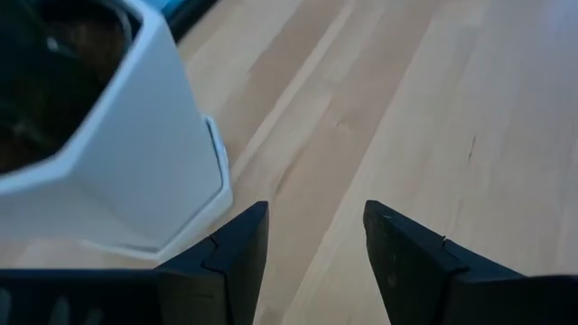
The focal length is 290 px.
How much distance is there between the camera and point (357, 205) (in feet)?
0.721

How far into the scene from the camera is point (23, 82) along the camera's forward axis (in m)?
0.116

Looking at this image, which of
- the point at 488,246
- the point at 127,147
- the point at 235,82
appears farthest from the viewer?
the point at 235,82

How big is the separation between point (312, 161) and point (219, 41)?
0.600 feet

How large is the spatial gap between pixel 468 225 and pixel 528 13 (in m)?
0.239

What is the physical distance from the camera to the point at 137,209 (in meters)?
0.145

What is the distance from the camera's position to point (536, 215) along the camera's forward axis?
0.202 meters

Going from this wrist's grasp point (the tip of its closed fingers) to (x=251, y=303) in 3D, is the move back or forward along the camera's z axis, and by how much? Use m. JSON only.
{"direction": "back", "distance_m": 0.031}

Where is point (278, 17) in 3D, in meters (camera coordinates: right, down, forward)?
(-0.014, -0.166, 0.327)

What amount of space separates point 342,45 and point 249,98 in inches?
4.35

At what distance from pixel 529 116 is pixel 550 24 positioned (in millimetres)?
118

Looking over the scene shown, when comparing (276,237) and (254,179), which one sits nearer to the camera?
(276,237)

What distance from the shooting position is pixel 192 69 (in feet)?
1.001

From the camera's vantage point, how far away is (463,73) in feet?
0.868

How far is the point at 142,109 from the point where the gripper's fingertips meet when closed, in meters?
0.086

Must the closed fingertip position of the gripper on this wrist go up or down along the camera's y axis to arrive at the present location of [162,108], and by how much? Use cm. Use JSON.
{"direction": "up", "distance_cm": 4.6}

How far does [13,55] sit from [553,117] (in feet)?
1.121

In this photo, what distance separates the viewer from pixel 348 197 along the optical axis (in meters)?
0.223

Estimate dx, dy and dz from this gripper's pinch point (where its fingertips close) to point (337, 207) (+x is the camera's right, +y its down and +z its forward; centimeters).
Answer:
(2.4, 1.2, 11.1)

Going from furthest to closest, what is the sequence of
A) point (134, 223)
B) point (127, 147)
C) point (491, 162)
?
point (491, 162) → point (134, 223) → point (127, 147)

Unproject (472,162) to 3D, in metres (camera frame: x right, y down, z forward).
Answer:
(0.141, -0.003, 0.225)

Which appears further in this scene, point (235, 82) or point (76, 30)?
point (235, 82)

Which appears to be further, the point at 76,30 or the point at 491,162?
the point at 491,162

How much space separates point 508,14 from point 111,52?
1.165 ft

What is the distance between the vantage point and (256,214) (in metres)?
0.091

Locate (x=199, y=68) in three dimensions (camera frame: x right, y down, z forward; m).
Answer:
(-0.097, -0.102, 0.305)

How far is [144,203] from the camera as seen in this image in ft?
0.481
